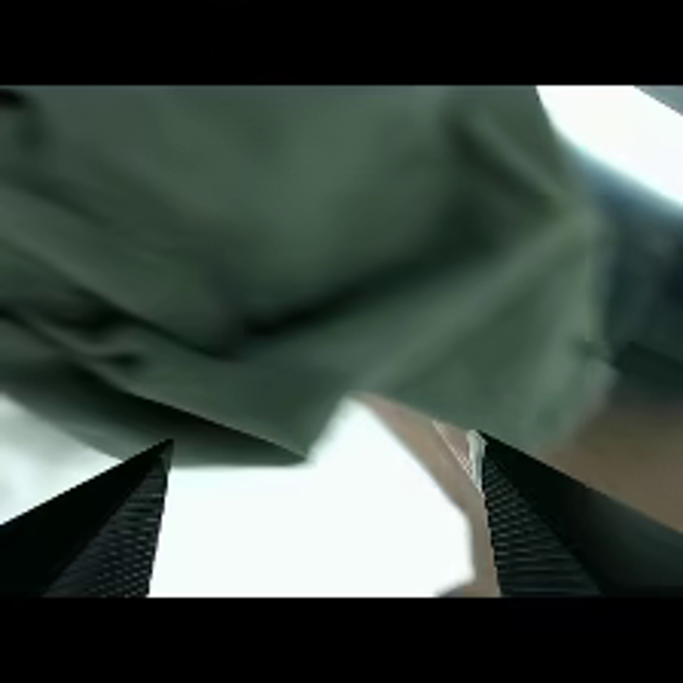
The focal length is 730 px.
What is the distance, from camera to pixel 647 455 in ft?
1.100

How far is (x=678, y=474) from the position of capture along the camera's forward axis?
340mm

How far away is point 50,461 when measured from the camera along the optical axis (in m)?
0.298

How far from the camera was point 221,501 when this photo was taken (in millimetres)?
323

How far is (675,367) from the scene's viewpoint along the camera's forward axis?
320 millimetres

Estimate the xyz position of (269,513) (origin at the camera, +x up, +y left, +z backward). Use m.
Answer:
(-0.072, 0.022, -0.329)

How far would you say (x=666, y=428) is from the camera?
33.1 centimetres

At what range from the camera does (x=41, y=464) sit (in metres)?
0.298

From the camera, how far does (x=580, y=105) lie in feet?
0.900

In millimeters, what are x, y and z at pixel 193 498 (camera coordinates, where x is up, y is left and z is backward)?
(-64, 55, -320)

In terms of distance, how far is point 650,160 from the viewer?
0.933 feet
